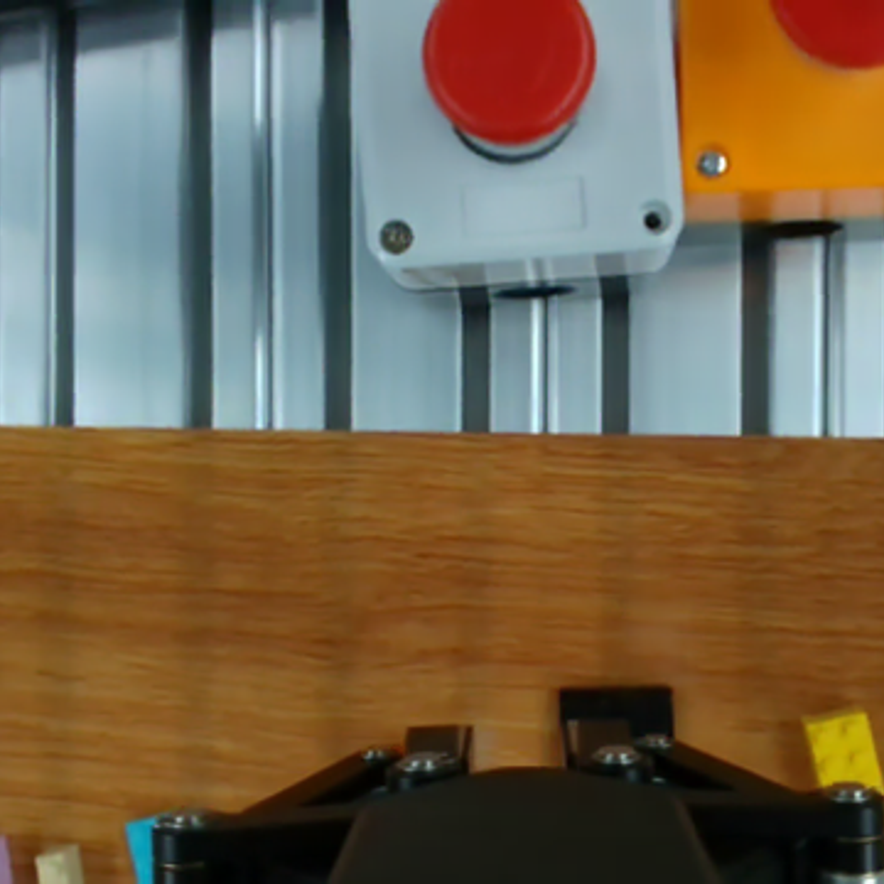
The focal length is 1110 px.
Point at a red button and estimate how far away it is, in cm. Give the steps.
Pixel: (507, 69)
Opposite edges: (426, 77), (593, 77)
Apparent size = 593 - 426 = 167 px
True size ~ 3.3 cm
Distance from the camera = focal length * true size / apparent size = 1110 * 3.3 / 167 = 21.9 cm
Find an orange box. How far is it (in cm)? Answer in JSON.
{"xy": [850, 136], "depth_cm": 25.0}
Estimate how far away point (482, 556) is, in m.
0.316
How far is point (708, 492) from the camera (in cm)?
31.4
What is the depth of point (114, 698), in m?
0.320
